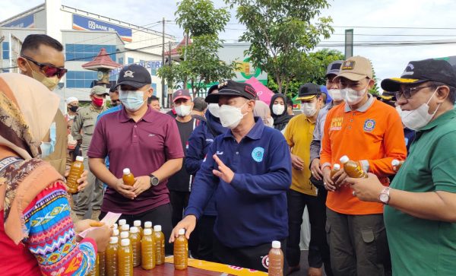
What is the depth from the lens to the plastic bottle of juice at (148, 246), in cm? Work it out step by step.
Edges: (148, 228), (148, 270)
True size across the line of sight ≈ 25.6 cm
Size in the image = 270 − 228 = 42 px
Focal length ≈ 360 px
Depth = focal length × true size / size in the image = 360 × 25.6 / 42 = 219.4 cm
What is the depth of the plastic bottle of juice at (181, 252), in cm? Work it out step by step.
Edges: (181, 228), (180, 270)
True size across the line of sight ≈ 25.3 cm
Size in the image = √((181 − 180)² + (270 − 228)²) = 42 px
Depth = focal length × true size / size in the image = 360 × 25.3 / 42 = 216.9 cm
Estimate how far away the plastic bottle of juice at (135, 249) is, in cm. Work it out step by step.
Edges: (134, 226), (137, 266)
True size across the line of sight ≈ 25.2 cm
Size in the image = √((137 − 134)² + (266 − 226)²) = 40 px
Depth = focal length × true size / size in the image = 360 × 25.2 / 40 = 226.8 cm
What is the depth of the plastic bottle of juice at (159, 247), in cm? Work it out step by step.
Edges: (158, 224), (161, 264)
True size across the line of sight ≈ 25.6 cm
Size in the image = √((161 − 158)² + (264 − 224)²) = 40 px
Depth = focal length × true size / size in the image = 360 × 25.6 / 40 = 230.4 cm
